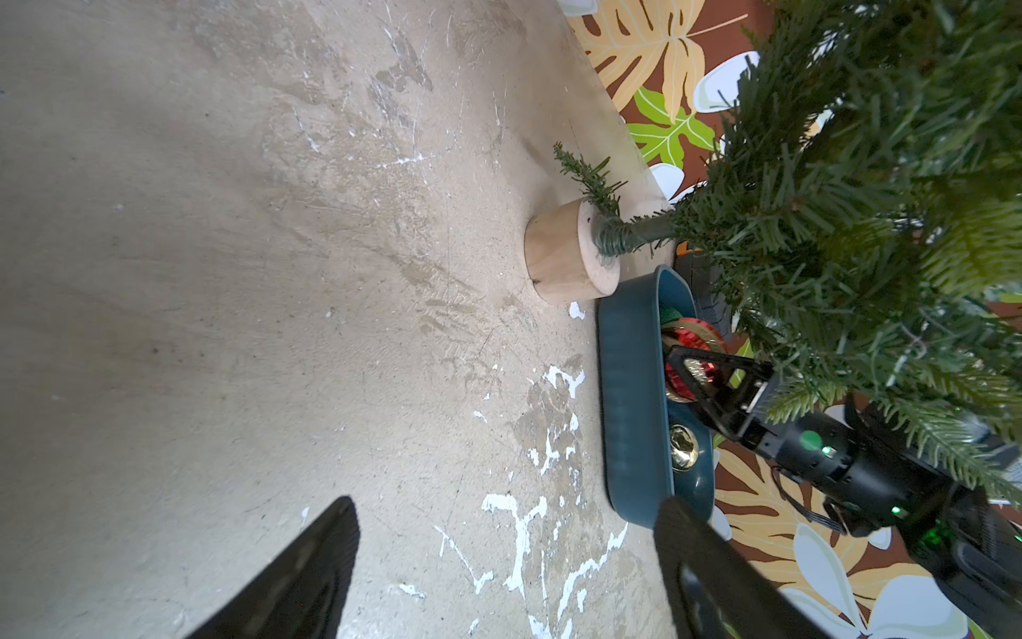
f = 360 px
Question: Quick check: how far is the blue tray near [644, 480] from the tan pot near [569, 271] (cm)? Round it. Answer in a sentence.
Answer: Measured point to point, the blue tray near [644, 480] and the tan pot near [569, 271] are 18 cm apart.

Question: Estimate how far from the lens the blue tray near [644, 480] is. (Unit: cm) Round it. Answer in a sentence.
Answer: The camera is separated from the blue tray near [644, 480] by 31 cm.

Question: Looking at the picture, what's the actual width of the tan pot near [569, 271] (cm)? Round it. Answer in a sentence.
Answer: From the image, the width of the tan pot near [569, 271] is estimated at 5 cm.

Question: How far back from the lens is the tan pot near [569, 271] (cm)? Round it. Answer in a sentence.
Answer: The z-distance from the camera to the tan pot near [569, 271] is 27 cm.

